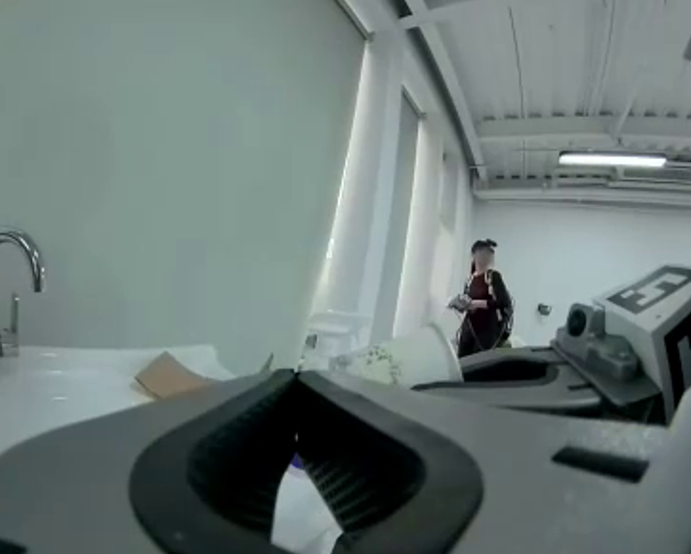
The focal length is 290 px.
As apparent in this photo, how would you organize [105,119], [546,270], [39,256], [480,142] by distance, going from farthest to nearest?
[546,270]
[480,142]
[105,119]
[39,256]

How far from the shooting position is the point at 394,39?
1.380 m

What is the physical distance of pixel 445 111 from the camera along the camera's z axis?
230.8cm

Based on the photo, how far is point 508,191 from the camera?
3.498 m

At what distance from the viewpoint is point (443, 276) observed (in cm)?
296.8

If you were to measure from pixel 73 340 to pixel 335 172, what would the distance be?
1.286m

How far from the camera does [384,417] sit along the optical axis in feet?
0.267

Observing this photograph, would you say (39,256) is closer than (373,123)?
Yes

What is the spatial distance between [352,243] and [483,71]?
1.959 meters

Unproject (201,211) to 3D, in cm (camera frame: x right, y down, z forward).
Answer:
(-44.5, -19.9, 79.9)

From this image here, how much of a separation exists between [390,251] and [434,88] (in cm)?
137.4

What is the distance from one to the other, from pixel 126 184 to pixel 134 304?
332mm

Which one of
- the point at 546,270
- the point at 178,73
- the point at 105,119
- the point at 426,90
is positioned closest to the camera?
the point at 105,119

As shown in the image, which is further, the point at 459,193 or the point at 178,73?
the point at 459,193

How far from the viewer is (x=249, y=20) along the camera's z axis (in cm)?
75.9

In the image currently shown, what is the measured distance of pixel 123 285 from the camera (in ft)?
2.054

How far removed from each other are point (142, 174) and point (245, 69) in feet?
1.801

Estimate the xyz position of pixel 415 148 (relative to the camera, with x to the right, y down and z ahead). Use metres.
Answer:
(0.604, -1.052, 2.237)

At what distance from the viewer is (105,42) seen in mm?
415

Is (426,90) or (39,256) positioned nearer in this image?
(39,256)

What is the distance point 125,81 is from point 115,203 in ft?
1.083

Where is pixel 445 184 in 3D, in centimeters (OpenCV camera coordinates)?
(109.5, -96.4, 294.9)

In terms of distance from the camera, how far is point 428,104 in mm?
2084
